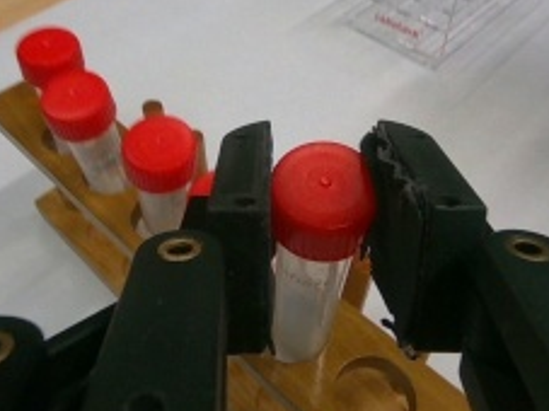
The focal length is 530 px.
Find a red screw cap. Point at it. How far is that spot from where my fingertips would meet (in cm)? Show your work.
Where the fingertips would meet: at (318, 185), depth ≈ 11.4 cm
Red screw cap: at (158, 146), depth ≈ 14.4 cm
Ahead = object depth - fingertip depth = 14.4 - 11.4 = 3.0 cm
Right of the fingertips ≈ -4.1 cm
Down from the fingertips ≈ -0.9 cm
Straight-line distance = √(ahead² + right² + down²) = √(3.0² + (-4.1)² + (-0.9)²) = 5.2 cm
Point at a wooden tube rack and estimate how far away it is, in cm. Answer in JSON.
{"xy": [361, 392], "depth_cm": 14.6}
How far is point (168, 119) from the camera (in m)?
0.150
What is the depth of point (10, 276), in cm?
26.5
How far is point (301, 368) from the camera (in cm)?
14.8
